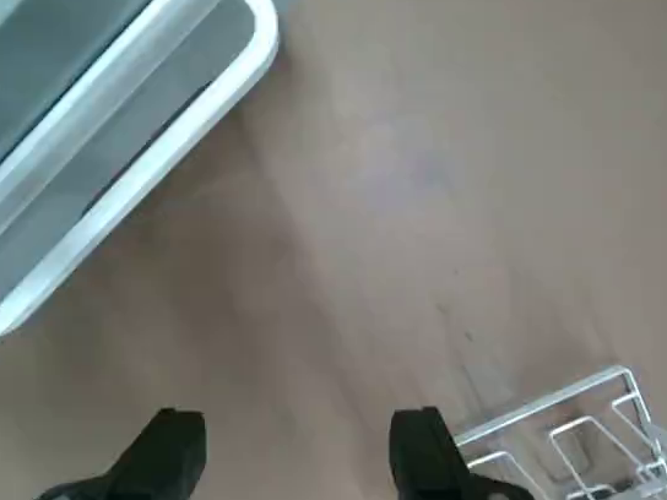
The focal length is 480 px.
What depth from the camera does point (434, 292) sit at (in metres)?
0.431

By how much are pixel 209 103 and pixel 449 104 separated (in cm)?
29.7

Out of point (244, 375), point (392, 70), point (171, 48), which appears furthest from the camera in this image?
point (244, 375)

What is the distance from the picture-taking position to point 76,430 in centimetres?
44.3

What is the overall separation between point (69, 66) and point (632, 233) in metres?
0.452

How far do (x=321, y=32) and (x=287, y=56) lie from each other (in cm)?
3.5

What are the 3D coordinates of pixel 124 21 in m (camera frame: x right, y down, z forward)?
(-0.064, -0.070, 0.147)

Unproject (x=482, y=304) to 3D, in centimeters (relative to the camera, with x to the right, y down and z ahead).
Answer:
(13.7, 5.0, 43.4)

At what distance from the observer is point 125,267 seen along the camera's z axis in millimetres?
424

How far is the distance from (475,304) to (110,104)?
1.155 ft

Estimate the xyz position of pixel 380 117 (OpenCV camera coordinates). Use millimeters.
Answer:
(40, -113, 411)

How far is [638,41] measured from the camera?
40.7cm

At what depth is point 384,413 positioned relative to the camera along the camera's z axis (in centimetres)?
44.6

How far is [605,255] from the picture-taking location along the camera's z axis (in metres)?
0.430

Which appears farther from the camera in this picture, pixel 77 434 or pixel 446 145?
pixel 77 434

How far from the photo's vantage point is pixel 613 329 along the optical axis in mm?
439

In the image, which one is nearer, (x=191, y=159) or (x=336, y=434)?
(x=191, y=159)

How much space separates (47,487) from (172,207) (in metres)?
0.307

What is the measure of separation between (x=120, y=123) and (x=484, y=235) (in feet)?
1.078

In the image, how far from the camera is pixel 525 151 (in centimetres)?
41.7

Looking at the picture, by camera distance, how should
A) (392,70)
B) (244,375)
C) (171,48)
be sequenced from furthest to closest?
(244,375) > (392,70) > (171,48)

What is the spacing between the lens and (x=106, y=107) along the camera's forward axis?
167 mm

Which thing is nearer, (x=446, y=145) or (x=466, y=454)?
(x=446, y=145)
